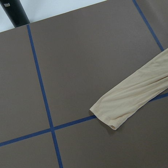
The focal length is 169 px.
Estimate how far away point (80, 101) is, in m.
0.497
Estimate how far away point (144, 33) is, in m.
0.542
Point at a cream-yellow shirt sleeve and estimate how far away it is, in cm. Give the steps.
Location: (139, 91)
Edge pixels: (136, 70), (155, 96)
Apparent size = √((155 − 136)² + (96 − 70)²) = 32 px
Actual size ≈ 9.0 cm
Depth = focal length × actual size ÷ apparent size = 169 × 9.0 ÷ 32 = 47.5 cm
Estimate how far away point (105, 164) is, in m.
0.438
